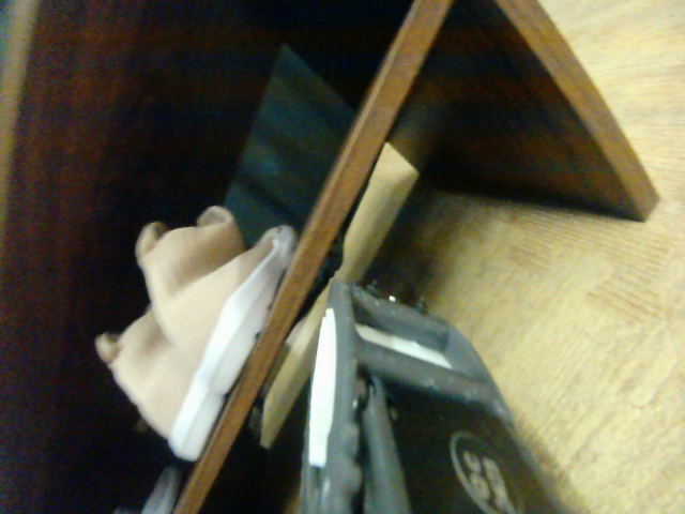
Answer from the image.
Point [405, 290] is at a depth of 260mm.
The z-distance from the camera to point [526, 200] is 185mm.
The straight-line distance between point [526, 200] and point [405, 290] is 114mm.
